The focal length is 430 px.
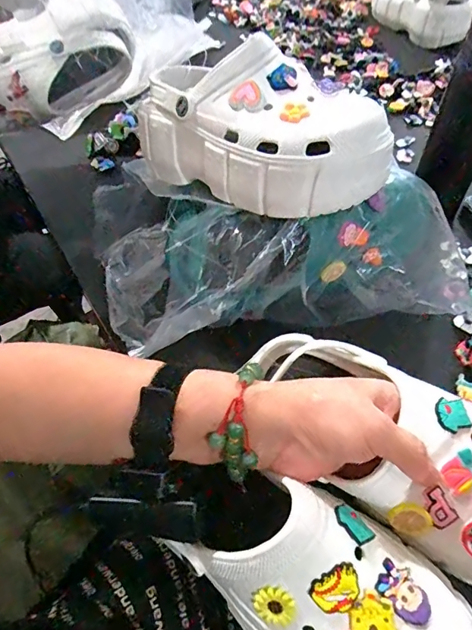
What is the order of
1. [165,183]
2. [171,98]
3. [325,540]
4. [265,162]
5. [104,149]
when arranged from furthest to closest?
[104,149], [165,183], [171,98], [265,162], [325,540]

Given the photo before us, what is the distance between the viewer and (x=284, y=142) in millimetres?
318

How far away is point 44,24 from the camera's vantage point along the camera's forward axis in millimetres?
508

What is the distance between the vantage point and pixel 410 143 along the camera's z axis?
637 millimetres

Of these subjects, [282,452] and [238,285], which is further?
[238,285]

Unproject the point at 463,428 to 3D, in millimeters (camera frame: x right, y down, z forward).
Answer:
(150, 75, 281)

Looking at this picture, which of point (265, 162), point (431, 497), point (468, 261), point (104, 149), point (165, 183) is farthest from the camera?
point (104, 149)

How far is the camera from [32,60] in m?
0.498

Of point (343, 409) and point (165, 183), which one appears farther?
point (165, 183)

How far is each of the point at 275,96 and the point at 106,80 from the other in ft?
1.124

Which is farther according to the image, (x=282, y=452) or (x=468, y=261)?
(x=468, y=261)

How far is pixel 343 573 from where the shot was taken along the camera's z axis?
24.1cm

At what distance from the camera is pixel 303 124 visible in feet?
1.047

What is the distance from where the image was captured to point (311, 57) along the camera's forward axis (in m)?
0.798

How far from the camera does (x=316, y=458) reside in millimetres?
257

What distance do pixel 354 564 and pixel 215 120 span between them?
1.102 feet

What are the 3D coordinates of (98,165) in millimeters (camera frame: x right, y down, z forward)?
(-208, -225, 644)

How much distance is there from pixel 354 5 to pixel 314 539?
3.405ft

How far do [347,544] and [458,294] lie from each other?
318 mm

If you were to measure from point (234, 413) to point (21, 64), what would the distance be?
0.497 metres

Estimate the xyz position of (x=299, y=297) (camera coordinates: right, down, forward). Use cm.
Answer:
(5.9, -1.6, 39.5)

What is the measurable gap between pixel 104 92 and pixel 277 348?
1.526 feet

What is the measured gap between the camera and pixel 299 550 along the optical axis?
23.8cm
